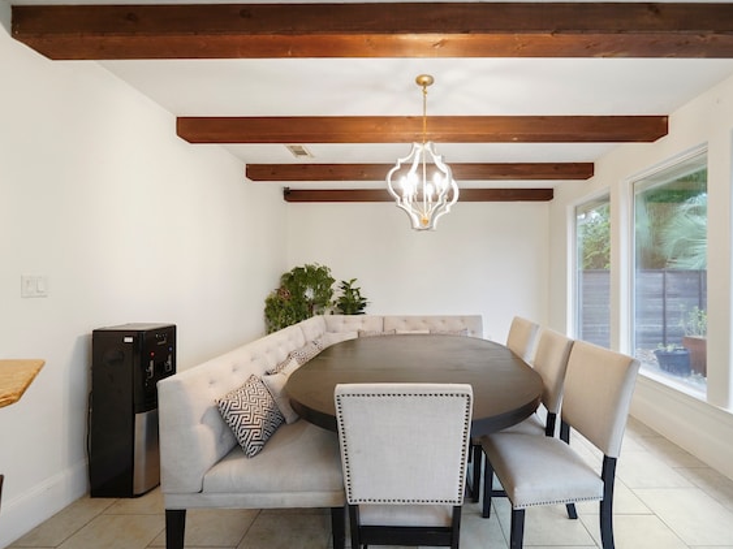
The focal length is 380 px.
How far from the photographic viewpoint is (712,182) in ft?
8.22

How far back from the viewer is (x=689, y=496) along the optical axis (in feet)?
6.85

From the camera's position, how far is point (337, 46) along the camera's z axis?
1924 millimetres

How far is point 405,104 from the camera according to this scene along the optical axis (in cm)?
286

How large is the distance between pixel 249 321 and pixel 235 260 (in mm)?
775

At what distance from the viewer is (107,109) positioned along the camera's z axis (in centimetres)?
247

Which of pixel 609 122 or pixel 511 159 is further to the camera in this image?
pixel 511 159

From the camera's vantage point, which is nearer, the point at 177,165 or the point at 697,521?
the point at 697,521

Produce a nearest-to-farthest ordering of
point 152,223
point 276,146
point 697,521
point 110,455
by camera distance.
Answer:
point 697,521 < point 110,455 < point 152,223 < point 276,146

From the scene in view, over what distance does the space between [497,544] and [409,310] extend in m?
4.09

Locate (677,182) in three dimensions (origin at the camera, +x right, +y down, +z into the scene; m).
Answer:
(2.61, -0.77, 3.07)

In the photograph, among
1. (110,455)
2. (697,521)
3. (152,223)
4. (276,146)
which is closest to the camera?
(697,521)

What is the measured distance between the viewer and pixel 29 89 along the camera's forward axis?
79.3 inches

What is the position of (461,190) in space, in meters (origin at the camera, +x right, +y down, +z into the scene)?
(1.38, -1.21, 5.43)

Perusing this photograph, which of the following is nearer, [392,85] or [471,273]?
[392,85]

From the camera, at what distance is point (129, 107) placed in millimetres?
2660

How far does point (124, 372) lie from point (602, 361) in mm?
2508

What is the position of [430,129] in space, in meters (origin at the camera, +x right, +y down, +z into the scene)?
(0.52, -1.18, 3.07)

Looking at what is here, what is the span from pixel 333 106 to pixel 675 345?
344 cm

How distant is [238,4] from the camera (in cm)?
187

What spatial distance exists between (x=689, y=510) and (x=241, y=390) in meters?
2.43

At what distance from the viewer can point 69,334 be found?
87.3 inches

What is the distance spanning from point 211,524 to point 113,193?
204cm
